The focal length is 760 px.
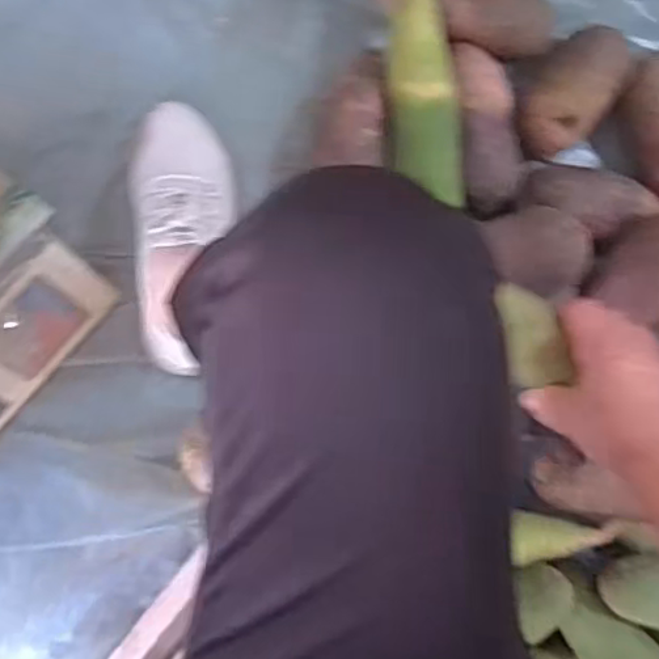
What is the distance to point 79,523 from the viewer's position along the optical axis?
2.253 feet

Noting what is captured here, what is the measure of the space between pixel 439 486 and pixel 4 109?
52.3 cm

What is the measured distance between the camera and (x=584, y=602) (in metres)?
0.746

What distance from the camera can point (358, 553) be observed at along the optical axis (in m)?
0.301

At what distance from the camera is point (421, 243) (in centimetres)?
29.8

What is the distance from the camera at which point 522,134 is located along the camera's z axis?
73.0cm

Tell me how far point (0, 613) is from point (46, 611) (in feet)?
0.129

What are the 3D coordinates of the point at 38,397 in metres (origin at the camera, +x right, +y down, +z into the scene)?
(-0.268, 0.060, 0.678)

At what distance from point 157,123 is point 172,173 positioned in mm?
48

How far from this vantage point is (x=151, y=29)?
66.7cm

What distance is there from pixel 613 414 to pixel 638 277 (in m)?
0.232

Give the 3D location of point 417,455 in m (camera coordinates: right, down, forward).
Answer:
(0.030, 0.044, 0.297)

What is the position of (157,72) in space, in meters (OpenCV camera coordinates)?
(-0.166, -0.246, 0.682)

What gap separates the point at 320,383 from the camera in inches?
11.29

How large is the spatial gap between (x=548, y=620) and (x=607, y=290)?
0.289m

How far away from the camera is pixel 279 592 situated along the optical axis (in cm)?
34.0

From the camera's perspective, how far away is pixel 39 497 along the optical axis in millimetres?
678

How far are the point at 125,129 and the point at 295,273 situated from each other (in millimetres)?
460
